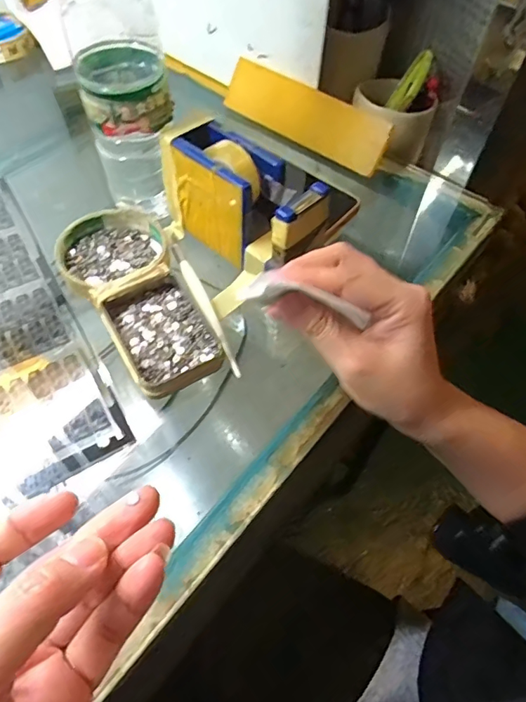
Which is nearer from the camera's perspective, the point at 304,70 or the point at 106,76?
the point at 106,76

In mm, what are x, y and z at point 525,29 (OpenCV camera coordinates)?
(199, -243, 358)

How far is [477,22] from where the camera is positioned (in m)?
0.44

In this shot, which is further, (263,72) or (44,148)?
(44,148)

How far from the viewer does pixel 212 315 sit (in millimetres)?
348

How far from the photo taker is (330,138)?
45.6 centimetres

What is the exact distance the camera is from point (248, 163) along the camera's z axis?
329mm

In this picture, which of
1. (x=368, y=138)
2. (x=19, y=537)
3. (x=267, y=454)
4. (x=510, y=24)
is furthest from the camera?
(x=368, y=138)

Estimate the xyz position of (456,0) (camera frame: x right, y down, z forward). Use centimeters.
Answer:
(18.4, -33.2, 45.0)

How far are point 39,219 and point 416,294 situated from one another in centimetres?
62.5

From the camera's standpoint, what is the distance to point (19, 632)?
0.14 meters

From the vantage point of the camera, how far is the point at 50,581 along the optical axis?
5.99 inches

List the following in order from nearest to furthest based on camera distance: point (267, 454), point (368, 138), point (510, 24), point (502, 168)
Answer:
point (267, 454), point (510, 24), point (368, 138), point (502, 168)

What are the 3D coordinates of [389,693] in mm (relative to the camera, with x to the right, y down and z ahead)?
(99, 268, 369)

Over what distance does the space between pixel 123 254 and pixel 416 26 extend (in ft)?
1.30

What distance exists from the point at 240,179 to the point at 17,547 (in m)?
0.25

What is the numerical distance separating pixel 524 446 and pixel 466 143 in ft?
0.95

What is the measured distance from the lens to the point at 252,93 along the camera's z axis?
1.576 ft

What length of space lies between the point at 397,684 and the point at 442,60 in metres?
0.58

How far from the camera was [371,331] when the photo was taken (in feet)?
0.83

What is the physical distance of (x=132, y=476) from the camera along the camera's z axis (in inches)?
17.89

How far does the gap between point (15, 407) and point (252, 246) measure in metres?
0.20
